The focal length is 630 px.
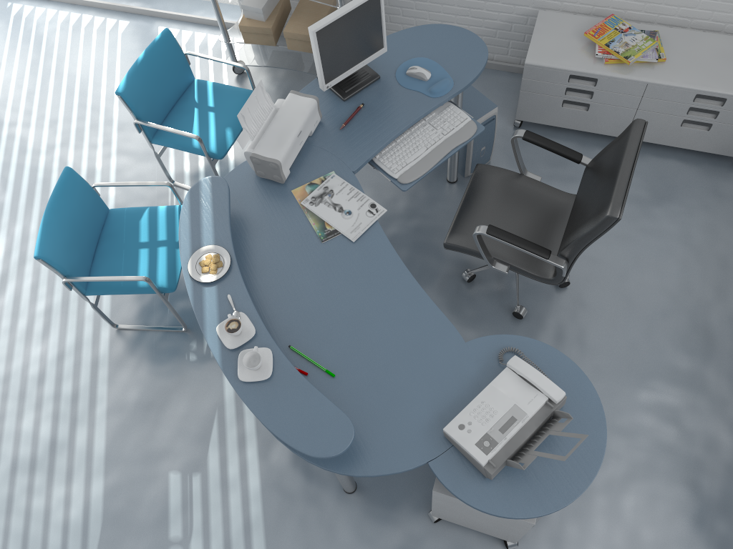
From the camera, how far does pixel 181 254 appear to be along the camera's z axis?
2377 millimetres

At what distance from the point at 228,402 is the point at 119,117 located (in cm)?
209

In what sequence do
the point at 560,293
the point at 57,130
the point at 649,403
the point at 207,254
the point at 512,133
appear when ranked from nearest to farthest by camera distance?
the point at 207,254, the point at 649,403, the point at 560,293, the point at 512,133, the point at 57,130

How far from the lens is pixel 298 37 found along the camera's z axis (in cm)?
365

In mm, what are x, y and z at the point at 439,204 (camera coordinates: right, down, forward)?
(403, -387, 3485)

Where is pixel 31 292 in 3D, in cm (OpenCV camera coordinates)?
(-180, 9, 342)

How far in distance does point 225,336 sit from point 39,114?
280cm

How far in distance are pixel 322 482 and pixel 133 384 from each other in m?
1.07

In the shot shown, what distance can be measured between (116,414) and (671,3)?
11.4 feet

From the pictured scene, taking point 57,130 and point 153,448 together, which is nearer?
point 153,448

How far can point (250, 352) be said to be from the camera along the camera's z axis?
6.89 ft

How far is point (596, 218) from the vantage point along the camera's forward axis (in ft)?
7.72

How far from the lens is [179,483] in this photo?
2.86 metres

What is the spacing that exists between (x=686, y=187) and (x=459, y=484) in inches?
89.9

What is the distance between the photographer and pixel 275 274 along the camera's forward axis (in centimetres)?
246

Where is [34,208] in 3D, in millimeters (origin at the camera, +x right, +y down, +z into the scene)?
(-1937, -387, 3706)

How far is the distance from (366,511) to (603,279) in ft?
5.30

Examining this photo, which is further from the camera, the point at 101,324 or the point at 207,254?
the point at 101,324

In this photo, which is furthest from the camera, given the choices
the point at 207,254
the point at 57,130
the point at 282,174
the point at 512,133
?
the point at 57,130

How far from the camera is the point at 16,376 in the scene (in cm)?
318

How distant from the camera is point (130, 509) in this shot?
9.24 feet

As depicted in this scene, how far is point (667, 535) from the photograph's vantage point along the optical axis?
259cm

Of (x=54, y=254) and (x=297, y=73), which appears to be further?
(x=297, y=73)
